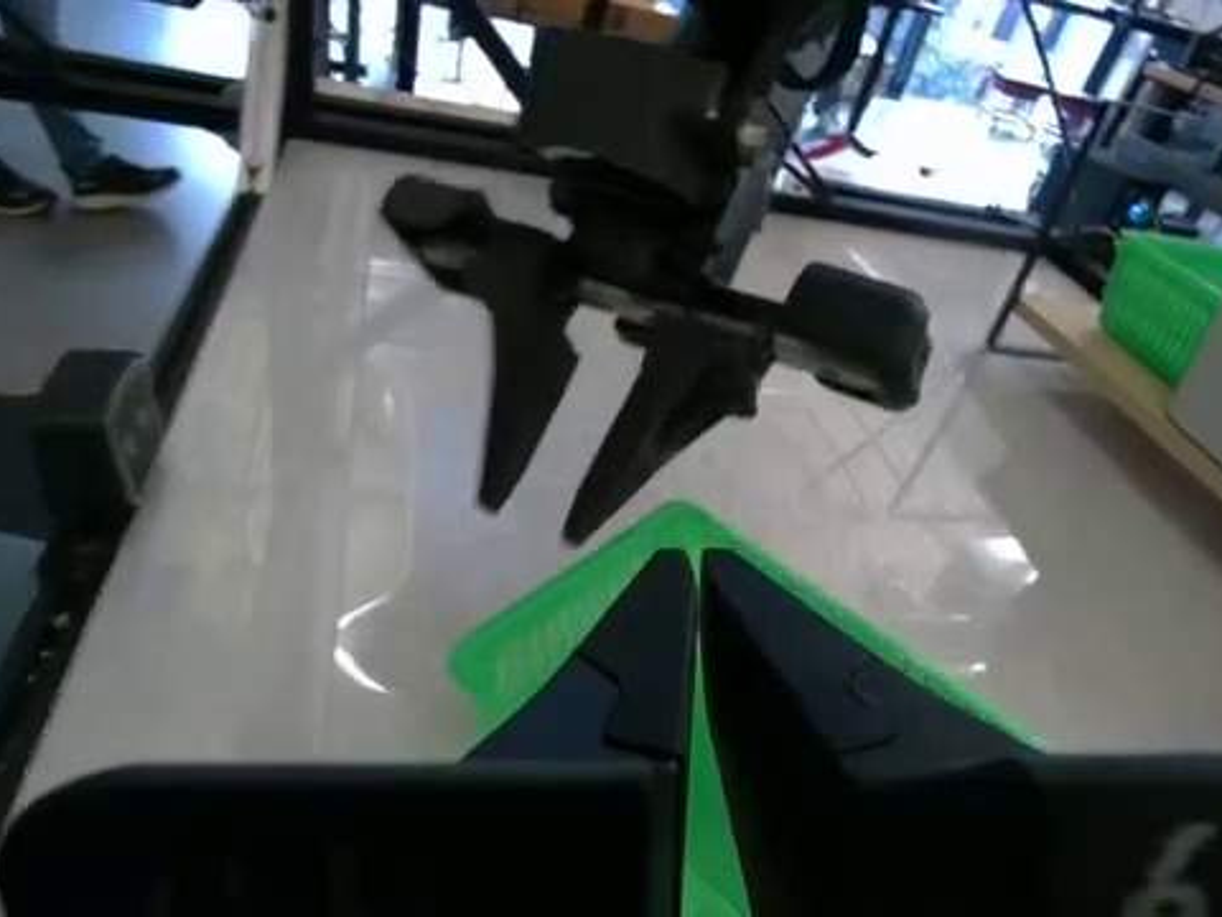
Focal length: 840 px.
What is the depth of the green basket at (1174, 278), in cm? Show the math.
True size ≈ 8.3 cm
Edges: (1127, 348), (1193, 239)
Size in the image = √((1193 - 1127)² + (348 - 239)²) = 127 px
Distance = focal length × true size / size in the image = 840 × 8.3 / 127 = 54.9 cm
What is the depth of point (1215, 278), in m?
0.547
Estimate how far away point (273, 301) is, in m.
0.455
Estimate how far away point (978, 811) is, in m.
0.044
